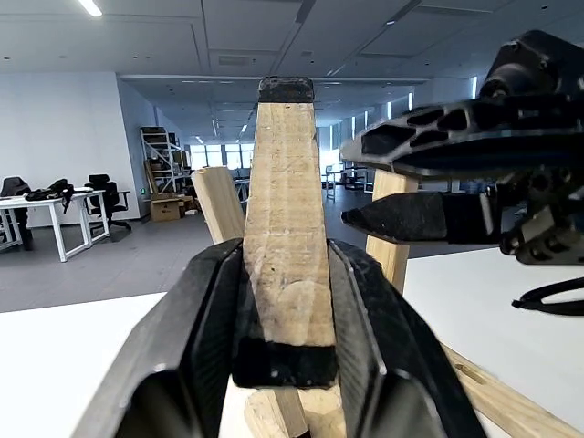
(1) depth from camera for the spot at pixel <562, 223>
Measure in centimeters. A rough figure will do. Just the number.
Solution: 12
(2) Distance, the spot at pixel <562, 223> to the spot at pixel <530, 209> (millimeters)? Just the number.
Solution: 17
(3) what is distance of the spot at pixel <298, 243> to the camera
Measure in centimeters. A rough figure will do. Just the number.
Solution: 9
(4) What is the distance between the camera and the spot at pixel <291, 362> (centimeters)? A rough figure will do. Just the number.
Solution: 7
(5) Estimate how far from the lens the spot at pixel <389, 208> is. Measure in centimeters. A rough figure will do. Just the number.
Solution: 16
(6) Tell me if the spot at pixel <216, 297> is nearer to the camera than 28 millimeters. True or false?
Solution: False.
